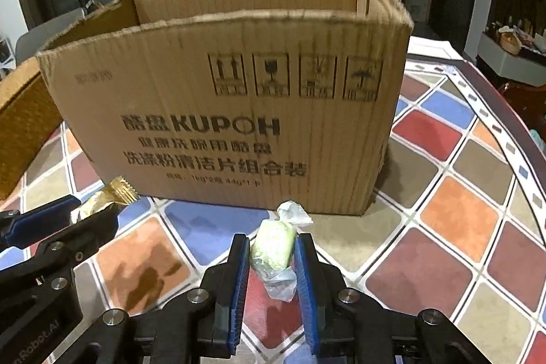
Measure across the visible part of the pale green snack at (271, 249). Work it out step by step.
Physical span: about 2.7 cm
Opposite edges: (265, 280), (278, 220)
Span in pixels = sqrt((278 - 265)^2 + (280 - 220)^2) = 61 px
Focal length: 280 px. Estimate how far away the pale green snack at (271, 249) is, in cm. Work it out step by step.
Depth = focal length * physical span / span in pixels = 280 * 2.7 / 61 = 12.4 cm
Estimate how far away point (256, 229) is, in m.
0.211
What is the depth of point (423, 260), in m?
0.180
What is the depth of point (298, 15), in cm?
10.6
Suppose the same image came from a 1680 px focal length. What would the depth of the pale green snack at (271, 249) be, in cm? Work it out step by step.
Depth = focal length * physical span / span in pixels = 1680 * 2.7 / 61 = 74.4 cm
